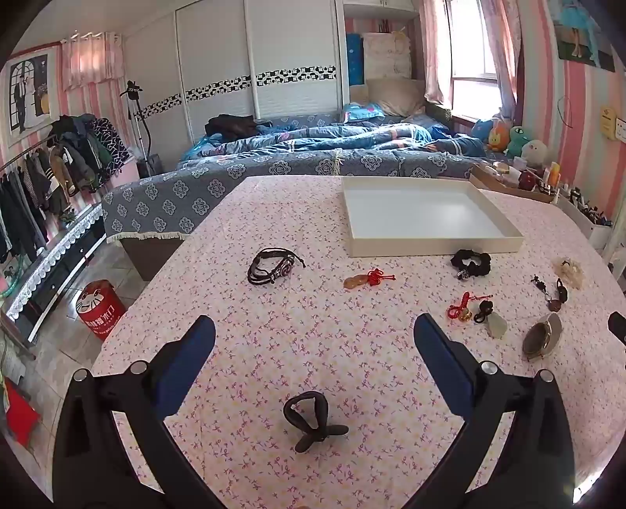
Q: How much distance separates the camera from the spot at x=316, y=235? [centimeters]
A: approx. 40.1 cm
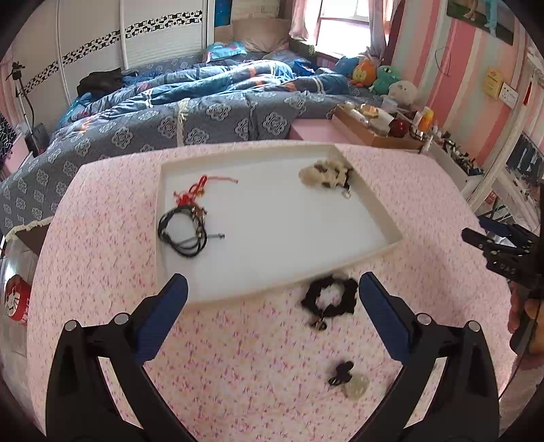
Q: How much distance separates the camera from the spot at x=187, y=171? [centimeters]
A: approx. 33.9 cm
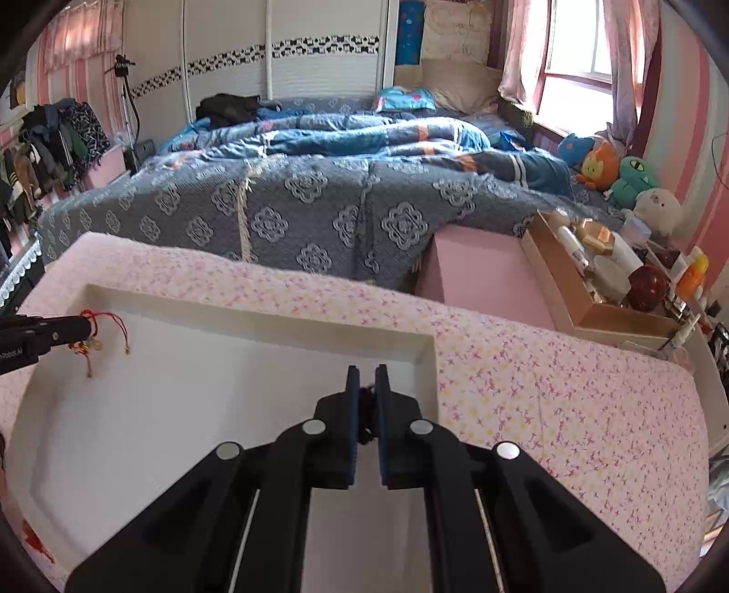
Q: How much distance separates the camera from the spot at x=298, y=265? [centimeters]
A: approx. 60.1 cm
